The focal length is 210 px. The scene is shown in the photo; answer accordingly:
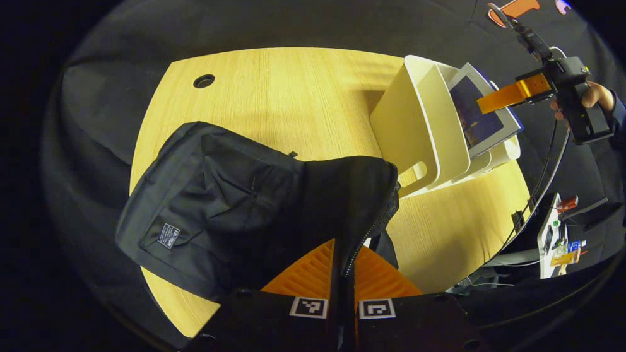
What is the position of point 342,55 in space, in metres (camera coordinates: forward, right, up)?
(0.508, 0.078, 0.416)

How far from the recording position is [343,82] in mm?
461

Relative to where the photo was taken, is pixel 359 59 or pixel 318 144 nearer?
pixel 318 144

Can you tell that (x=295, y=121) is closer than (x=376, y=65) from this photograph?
Yes

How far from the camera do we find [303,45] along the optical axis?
48.2 centimetres

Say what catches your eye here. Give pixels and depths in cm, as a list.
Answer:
- book [475,125]: 26.0 cm
- bookshelf [425,125]: 25.2 cm
- wooden table [293,93]: 42.6 cm
- black schoolbag [209,213]: 28.0 cm

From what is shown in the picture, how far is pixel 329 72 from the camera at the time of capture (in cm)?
46.8

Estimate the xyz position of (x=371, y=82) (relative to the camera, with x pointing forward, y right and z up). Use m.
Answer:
(0.479, 0.152, 0.290)

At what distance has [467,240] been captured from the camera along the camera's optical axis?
1.172 feet

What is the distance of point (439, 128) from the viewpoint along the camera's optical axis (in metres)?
0.31

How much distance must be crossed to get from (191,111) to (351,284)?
46.9 centimetres

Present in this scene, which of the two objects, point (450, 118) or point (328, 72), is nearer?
point (450, 118)

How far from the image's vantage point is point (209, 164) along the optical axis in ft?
0.96

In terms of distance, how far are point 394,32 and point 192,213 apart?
28.24 inches

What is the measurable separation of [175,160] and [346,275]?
30.9 centimetres

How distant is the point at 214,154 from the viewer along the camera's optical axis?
296 mm

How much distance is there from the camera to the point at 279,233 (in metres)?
0.29

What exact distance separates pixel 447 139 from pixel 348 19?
439 mm
